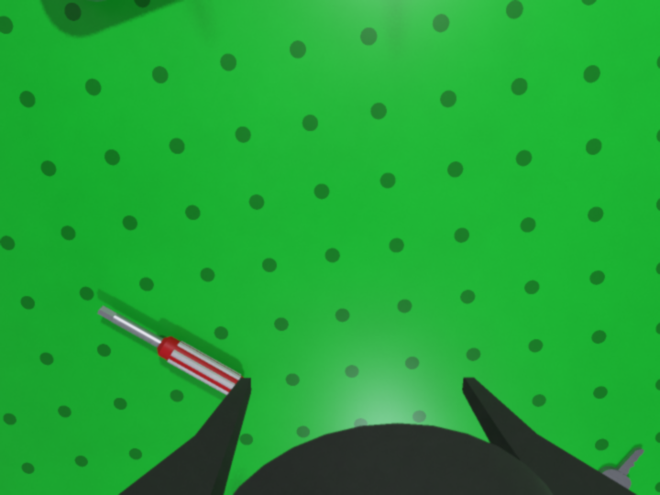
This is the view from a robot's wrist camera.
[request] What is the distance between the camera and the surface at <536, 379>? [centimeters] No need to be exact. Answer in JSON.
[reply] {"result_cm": 27}
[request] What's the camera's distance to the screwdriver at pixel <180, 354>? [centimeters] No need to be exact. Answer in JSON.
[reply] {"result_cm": 25}
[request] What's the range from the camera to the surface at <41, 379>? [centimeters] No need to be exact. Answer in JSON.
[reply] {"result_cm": 27}
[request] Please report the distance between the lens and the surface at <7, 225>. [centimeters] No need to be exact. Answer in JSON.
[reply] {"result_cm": 25}
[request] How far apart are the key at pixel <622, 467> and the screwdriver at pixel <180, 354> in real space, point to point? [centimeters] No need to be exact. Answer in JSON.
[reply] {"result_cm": 31}
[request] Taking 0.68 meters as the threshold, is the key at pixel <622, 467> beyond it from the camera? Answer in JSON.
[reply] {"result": false}
